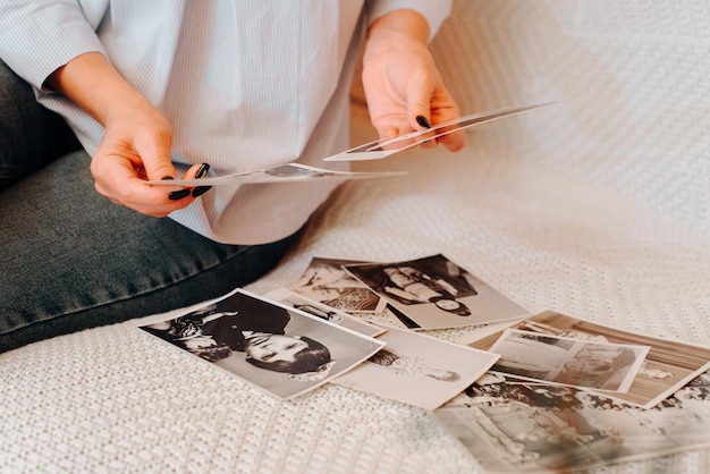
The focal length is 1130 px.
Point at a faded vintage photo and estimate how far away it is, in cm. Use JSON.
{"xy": [265, 341], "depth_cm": 92.3}
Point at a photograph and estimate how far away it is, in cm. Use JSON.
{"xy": [278, 175], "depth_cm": 89.4}
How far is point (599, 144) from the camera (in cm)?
131.0
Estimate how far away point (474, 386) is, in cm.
87.5
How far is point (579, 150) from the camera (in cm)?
134.0
